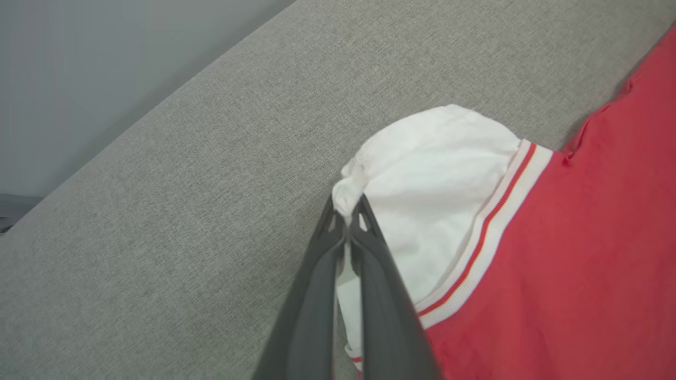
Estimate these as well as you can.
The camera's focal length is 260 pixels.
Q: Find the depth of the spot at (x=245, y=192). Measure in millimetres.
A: 166
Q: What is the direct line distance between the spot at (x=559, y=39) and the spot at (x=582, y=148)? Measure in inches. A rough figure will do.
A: 4
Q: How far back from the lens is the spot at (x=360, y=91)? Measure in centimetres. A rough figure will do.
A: 18
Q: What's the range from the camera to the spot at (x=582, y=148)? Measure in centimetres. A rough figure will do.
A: 16
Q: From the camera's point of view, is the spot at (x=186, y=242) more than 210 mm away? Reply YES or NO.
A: NO
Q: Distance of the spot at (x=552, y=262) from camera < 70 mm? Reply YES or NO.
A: NO
